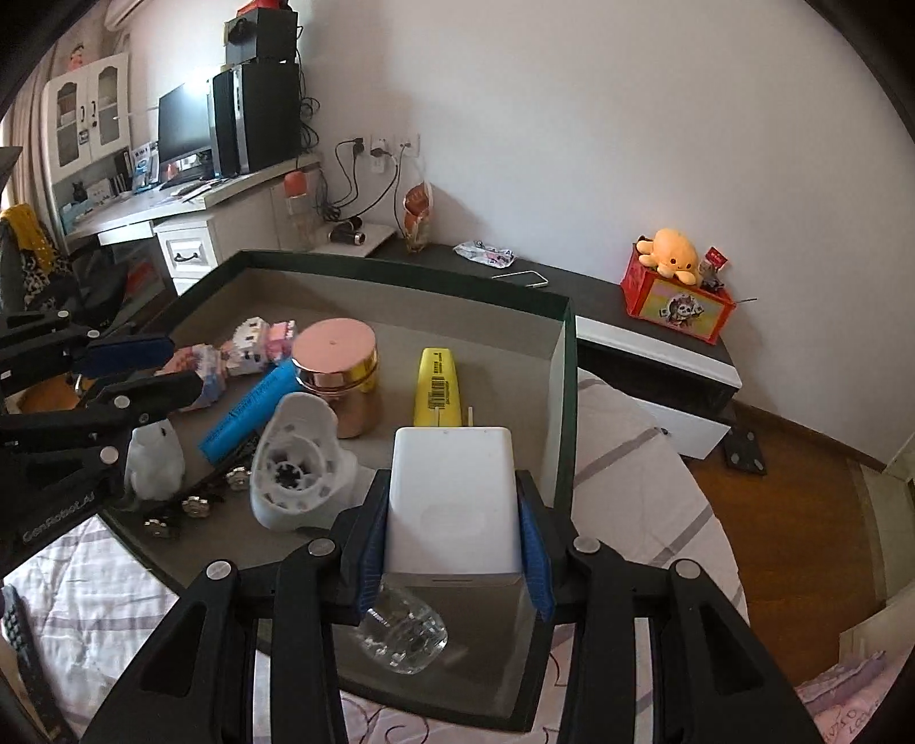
- the yellow highlighter or the yellow plush toy farther away: The yellow plush toy
- the rose-gold jar long side: 6.5 cm
- camera range to the storage box near (668, 303): 83.8 cm
